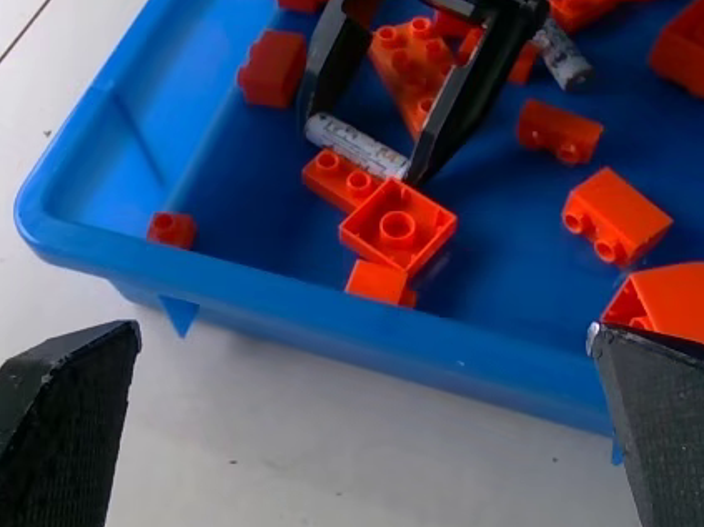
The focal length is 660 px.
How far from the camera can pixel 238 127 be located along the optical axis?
26.8 cm

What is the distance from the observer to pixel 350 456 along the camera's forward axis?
0.202 meters

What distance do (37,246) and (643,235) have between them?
0.612 feet

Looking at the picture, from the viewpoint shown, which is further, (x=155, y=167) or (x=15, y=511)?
(x=155, y=167)

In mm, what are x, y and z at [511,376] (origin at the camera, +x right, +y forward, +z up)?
(39, 164, -28)

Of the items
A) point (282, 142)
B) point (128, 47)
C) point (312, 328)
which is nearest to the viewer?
point (312, 328)

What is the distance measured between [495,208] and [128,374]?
0.175 m

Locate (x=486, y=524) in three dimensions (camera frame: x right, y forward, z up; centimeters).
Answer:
(3.9, 19.1, -7.7)

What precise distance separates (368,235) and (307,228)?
0.083 feet

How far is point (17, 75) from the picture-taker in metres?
0.290

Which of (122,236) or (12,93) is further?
(12,93)

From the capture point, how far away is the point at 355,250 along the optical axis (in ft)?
0.749

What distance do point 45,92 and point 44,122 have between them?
18 mm

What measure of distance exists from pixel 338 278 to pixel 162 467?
0.086m

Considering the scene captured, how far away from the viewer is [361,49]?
26.1 cm

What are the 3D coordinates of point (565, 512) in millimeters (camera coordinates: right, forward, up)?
(62, 193, -74)

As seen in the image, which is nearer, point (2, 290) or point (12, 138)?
point (2, 290)

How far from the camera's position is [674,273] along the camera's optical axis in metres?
0.195

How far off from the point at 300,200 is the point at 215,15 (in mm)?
80

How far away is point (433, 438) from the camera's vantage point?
0.675ft

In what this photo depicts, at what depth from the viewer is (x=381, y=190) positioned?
23.4cm

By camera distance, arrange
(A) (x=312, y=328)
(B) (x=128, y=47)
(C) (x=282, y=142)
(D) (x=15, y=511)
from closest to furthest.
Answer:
(D) (x=15, y=511) < (A) (x=312, y=328) < (B) (x=128, y=47) < (C) (x=282, y=142)

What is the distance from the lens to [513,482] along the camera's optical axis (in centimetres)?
19.8
